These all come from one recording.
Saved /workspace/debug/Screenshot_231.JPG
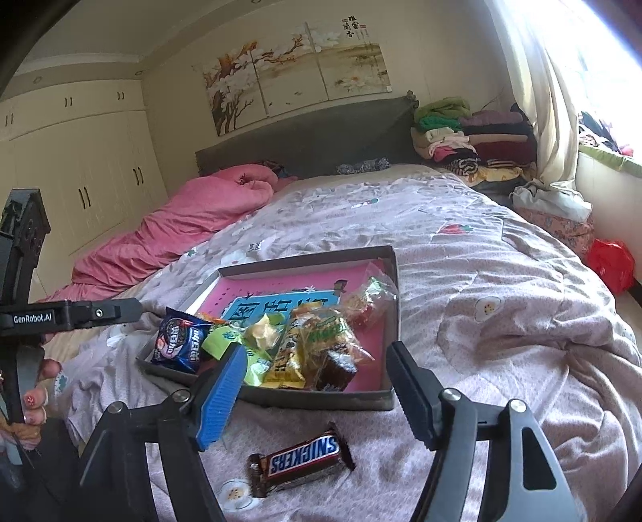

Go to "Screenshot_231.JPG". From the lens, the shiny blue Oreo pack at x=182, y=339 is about 0.228 meters away.
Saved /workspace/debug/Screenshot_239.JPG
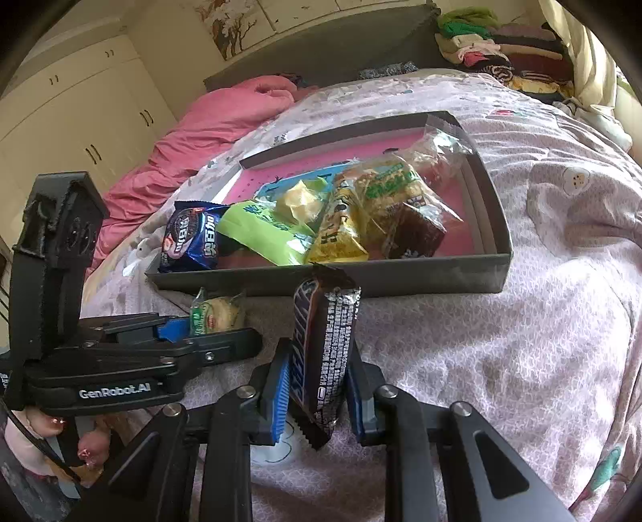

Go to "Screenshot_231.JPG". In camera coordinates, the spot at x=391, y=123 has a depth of 1.649 meters.
